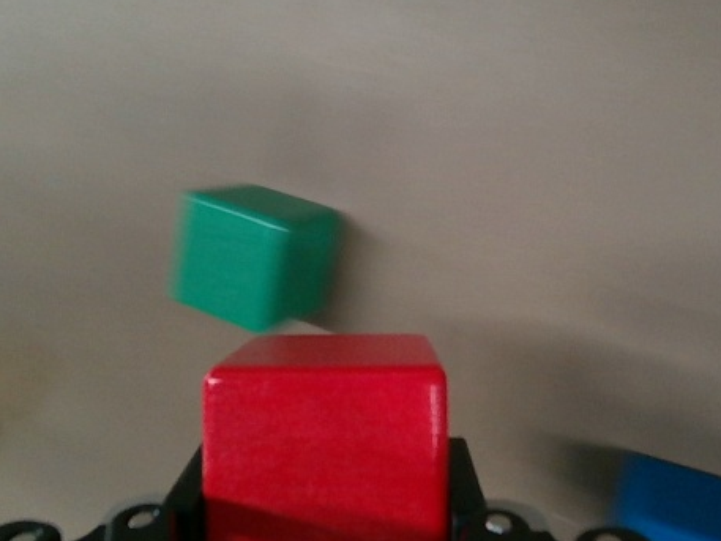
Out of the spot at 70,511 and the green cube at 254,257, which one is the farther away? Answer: the spot at 70,511
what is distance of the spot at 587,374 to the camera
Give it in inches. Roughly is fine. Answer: 9 inches
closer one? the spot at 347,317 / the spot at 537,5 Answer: the spot at 537,5
